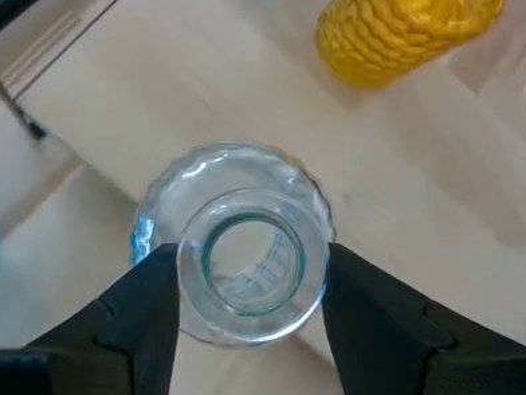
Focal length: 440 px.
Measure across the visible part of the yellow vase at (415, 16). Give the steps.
Real size: about 9.2 cm
Edges: (321, 16), (498, 16)
Apparent size = 498 - 321 = 177 px
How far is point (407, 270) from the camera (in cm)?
25.6
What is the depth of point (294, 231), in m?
0.10
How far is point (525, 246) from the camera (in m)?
0.28
